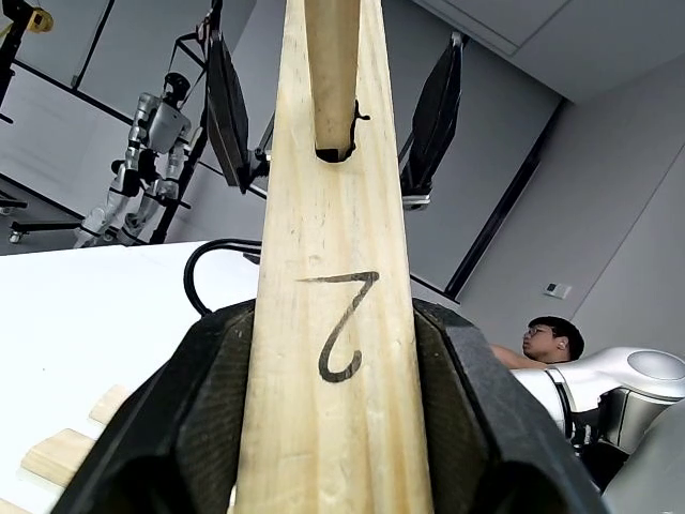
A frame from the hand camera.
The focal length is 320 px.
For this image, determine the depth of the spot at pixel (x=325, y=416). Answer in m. The depth is 0.073 meters.
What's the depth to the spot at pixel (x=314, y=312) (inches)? Its depth is about 3.3 inches.
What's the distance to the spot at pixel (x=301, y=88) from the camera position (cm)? The depth is 12.1 centimeters.
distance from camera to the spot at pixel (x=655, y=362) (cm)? 28.2 centimeters from the camera.
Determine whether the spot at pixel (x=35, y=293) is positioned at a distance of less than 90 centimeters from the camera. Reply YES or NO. YES
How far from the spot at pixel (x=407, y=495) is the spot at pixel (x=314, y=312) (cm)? The distance is about 4.5 centimeters.
